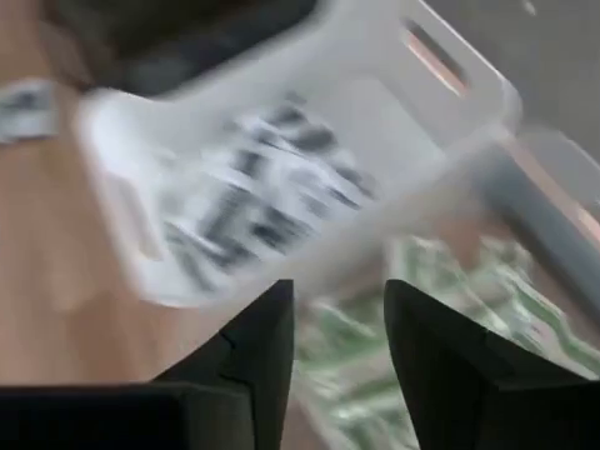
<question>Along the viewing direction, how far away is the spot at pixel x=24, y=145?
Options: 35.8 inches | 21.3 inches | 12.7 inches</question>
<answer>12.7 inches</answer>
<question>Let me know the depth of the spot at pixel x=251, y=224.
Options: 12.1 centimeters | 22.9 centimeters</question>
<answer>22.9 centimeters</answer>
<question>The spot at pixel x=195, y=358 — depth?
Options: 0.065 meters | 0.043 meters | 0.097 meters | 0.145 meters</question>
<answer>0.065 meters</answer>
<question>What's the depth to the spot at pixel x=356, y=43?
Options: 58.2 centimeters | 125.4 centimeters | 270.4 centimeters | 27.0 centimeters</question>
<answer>27.0 centimeters</answer>
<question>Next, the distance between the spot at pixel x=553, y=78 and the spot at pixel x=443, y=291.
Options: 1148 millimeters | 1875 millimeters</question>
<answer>1148 millimeters</answer>
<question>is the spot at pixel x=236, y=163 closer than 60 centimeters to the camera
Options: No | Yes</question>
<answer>Yes</answer>
